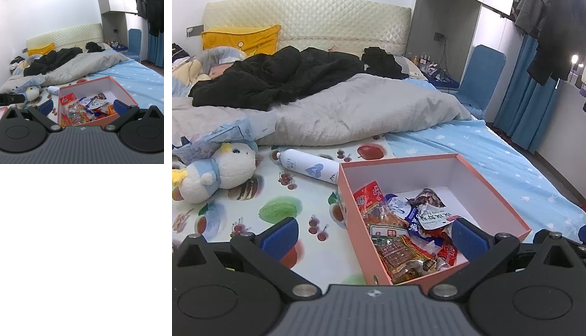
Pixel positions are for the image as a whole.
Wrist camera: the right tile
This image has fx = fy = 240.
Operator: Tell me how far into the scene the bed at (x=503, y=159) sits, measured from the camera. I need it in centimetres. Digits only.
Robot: 90.3
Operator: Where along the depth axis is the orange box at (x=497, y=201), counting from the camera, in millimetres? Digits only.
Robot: 514
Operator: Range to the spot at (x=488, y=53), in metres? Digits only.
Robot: 1.658
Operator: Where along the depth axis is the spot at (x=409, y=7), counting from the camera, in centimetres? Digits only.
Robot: 181.5
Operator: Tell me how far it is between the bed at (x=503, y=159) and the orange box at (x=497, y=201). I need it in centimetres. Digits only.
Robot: 47.3
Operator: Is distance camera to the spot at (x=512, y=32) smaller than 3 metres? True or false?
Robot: true
